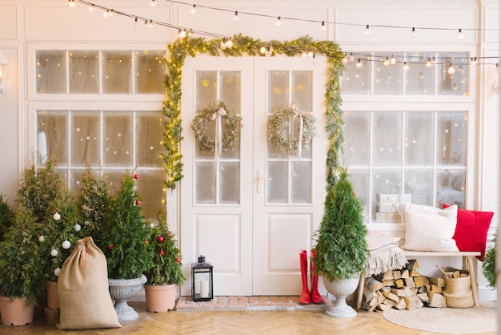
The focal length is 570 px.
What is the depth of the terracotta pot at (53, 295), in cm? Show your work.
Edges: (52, 281), (53, 309)
True size ~ 25.0 cm
Size in pixels = sqrt((53 - 52)**2 + (309 - 281)**2) = 28 px
Depth = focal length * true size / size in pixels = 570 * 25.0 / 28 = 508.9 cm
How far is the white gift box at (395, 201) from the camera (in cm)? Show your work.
Edges: (375, 202), (411, 202)
True size ~ 36.5 cm
Size in pixels = 411 - 375 = 36 px
Depth = focal length * true size / size in pixels = 570 * 36.5 / 36 = 577.9 cm
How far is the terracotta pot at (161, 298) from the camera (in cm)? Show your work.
Edges: (145, 294), (177, 294)
True size ~ 30.0 cm
Size in pixels = 177 - 145 = 32 px
Depth = focal length * true size / size in pixels = 570 * 30.0 / 32 = 534.4 cm
